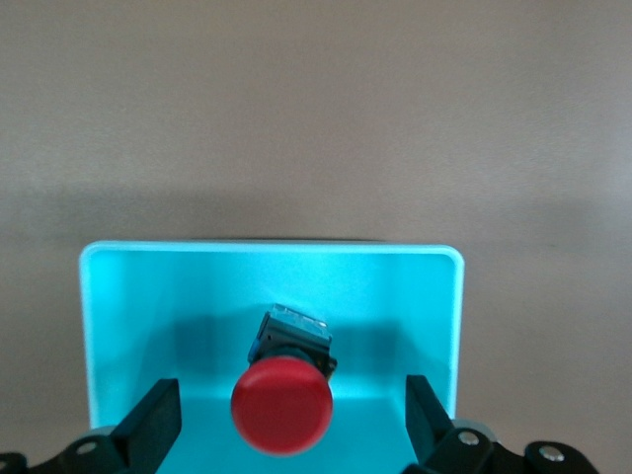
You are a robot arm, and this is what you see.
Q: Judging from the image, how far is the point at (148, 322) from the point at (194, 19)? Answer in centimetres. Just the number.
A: 16
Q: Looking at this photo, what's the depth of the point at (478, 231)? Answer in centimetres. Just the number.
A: 22
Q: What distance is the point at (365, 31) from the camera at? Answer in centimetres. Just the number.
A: 20
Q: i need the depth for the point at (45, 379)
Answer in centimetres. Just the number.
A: 22
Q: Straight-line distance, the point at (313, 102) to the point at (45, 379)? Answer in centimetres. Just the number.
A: 22
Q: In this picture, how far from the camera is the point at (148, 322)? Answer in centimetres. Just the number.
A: 19
